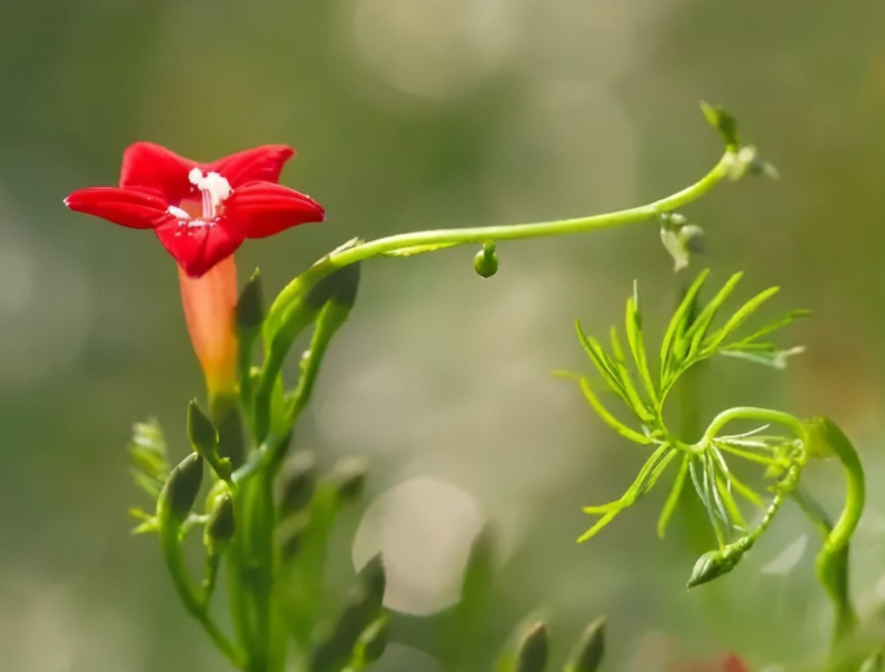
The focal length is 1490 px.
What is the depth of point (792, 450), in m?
0.12
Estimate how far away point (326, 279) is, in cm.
12.6
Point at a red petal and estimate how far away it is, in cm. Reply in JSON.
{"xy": [122, 206], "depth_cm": 12.1}
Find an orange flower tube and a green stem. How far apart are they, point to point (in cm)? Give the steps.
Orange flower tube: pixel (213, 325), depth ≈ 13.3 cm
Green stem: pixel (501, 233), depth ≈ 11.8 cm
Gap across the image ≈ 2.6 cm
Depth gap = 13.3 - 11.8 = 1.5 cm
Total distance = sqrt(gap across the image^2 + depth gap^2) = sqrt(2.6^2 + 1.5^2) = 3.0 cm
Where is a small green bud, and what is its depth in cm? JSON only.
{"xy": [206, 440], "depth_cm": 12.1}
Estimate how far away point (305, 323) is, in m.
0.13
